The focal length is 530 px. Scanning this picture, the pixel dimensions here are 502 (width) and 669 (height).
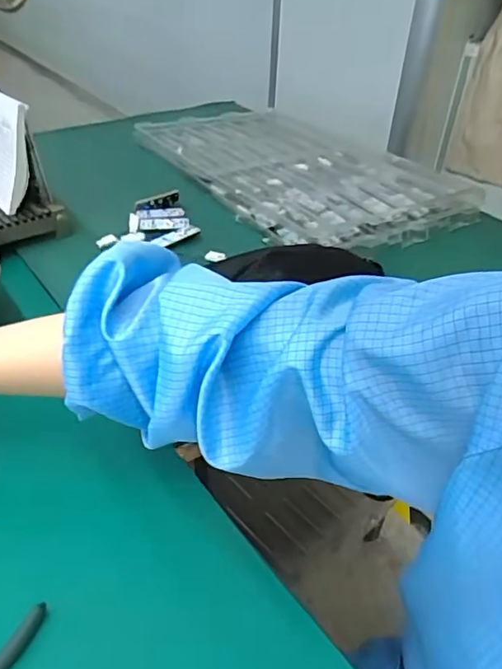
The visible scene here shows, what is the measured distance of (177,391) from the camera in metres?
0.32

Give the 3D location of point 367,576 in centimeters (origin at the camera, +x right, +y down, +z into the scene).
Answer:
(26.1, 54.2, 116.8)

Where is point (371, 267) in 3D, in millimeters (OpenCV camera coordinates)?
(127, -71, 556)

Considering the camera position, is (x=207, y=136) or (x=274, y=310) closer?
(x=274, y=310)

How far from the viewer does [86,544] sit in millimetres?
377

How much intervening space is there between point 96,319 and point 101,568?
0.17 m

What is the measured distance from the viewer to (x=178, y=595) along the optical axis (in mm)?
353

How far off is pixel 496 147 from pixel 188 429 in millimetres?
1534

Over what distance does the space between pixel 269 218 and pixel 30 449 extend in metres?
0.44

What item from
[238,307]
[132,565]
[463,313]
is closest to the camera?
[463,313]

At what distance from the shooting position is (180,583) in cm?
35.9

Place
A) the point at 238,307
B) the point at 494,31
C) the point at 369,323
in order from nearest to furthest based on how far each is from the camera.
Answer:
the point at 369,323
the point at 238,307
the point at 494,31

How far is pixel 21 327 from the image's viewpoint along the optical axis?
38.2 centimetres

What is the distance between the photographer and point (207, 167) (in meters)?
0.83

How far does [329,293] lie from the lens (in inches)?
12.37

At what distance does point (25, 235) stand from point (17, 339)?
0.33 metres

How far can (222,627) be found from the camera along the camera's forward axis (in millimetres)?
339

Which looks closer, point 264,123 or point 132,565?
point 132,565

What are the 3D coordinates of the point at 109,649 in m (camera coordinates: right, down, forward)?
(-0.088, 0.196, 0.324)

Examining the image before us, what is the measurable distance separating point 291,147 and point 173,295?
0.69 m

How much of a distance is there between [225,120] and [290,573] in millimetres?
836

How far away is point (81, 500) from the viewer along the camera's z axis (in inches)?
15.99

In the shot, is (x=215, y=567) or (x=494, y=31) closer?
(x=215, y=567)
